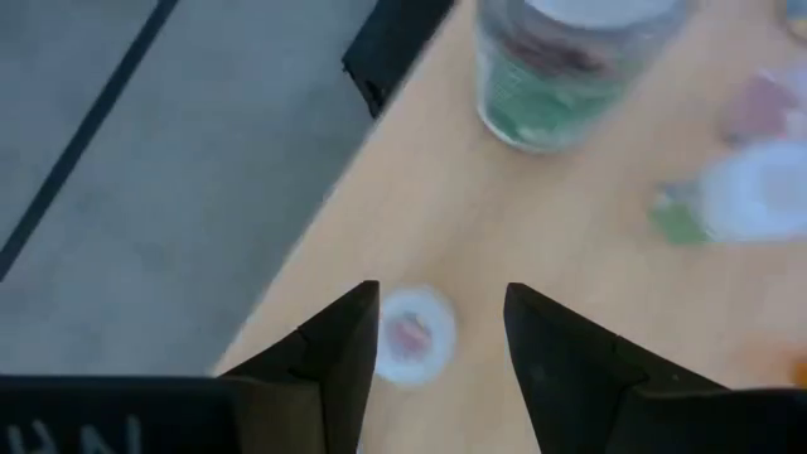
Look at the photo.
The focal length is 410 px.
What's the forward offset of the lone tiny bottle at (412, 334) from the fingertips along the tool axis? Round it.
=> 3 in.
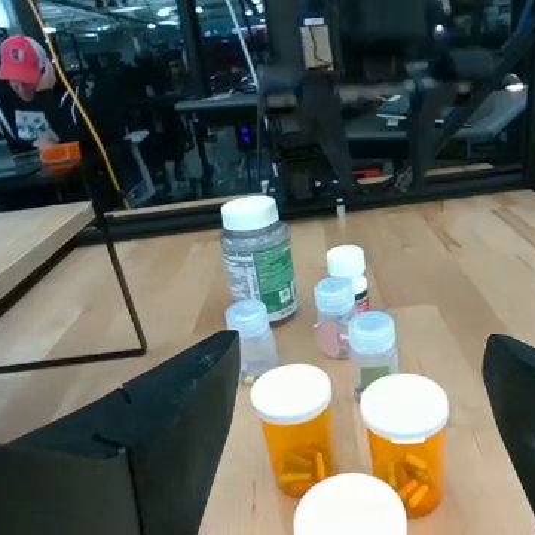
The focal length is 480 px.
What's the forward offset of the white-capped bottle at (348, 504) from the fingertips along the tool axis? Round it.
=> 2 in.
